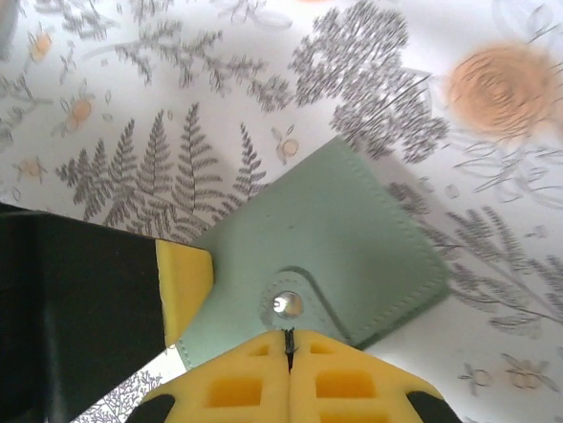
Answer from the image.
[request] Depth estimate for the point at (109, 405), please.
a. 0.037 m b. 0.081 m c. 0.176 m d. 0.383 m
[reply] c
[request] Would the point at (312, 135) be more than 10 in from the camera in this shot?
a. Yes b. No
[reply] b
